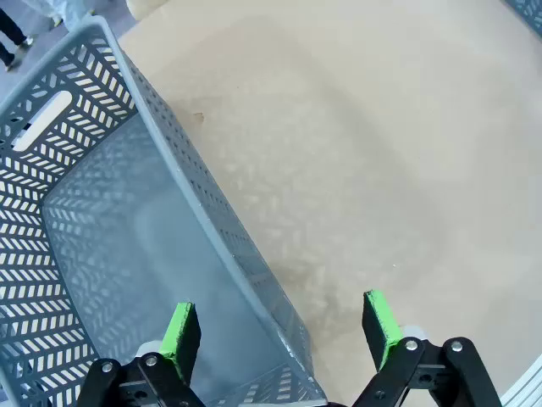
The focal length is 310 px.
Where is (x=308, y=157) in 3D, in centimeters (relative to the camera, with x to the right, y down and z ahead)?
(3.3, -4.1, 25.7)

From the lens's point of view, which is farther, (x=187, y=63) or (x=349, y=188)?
(x=187, y=63)

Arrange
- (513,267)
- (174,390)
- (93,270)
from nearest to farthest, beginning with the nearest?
(174,390)
(513,267)
(93,270)

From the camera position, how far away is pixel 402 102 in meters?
0.253

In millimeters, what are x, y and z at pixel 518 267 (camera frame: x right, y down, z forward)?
(229, 58, 211)

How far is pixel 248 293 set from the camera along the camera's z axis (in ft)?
0.408

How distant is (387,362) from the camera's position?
3.11 inches

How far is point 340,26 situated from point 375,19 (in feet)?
0.139

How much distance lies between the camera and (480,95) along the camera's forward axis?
24.2 cm

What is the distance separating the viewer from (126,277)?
0.855ft

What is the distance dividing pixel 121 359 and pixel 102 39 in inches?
11.28

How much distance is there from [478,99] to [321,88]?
16.1 centimetres

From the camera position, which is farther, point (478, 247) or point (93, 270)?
point (93, 270)

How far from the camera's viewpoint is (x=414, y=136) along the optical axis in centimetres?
24.6

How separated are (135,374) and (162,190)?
0.207m

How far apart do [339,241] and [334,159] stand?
0.068m

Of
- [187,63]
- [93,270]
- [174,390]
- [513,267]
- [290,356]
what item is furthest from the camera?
[187,63]

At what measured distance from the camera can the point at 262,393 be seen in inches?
7.54

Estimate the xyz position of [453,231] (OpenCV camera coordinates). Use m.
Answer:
(0.156, 0.022, 0.228)

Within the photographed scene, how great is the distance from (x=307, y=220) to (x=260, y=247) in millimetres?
45

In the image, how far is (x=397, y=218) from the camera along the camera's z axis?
0.238m

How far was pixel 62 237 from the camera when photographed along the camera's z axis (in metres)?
0.278
